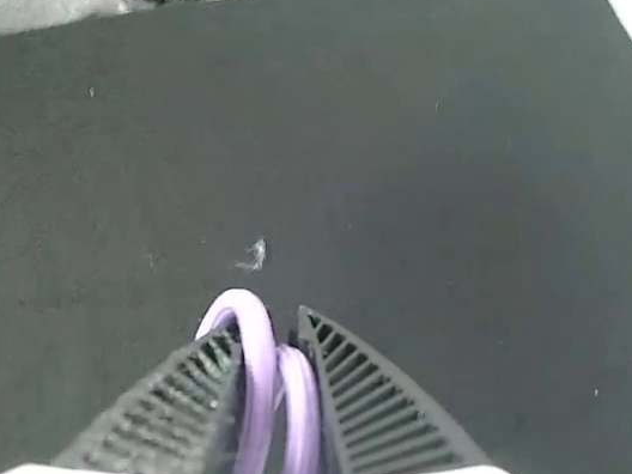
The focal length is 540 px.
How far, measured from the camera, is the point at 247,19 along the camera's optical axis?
0.33 m

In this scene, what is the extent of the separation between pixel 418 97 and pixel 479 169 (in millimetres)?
55

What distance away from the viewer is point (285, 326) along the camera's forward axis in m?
0.28

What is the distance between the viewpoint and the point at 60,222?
287 millimetres

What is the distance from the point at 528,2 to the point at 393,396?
31.5 cm

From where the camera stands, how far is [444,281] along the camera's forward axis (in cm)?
28.9

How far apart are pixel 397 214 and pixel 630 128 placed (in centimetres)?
14.9

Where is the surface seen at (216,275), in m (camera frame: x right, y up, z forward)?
(-0.052, -0.020, 0.284)

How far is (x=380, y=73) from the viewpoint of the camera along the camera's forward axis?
320 millimetres

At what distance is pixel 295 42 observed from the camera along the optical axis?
32.2 centimetres

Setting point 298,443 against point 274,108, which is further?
point 274,108

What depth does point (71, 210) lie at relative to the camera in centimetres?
28.9

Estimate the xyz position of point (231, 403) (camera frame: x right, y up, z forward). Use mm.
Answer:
(-17, -33, 106)

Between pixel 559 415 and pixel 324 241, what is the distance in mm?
147

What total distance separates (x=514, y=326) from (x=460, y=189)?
0.08 meters

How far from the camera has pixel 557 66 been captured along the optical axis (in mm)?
327

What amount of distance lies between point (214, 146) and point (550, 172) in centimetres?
18.9

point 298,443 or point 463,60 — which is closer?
point 298,443

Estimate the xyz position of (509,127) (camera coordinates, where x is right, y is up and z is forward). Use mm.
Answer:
(112, 63, 315)

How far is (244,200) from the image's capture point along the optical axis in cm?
29.5

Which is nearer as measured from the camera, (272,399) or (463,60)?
(272,399)
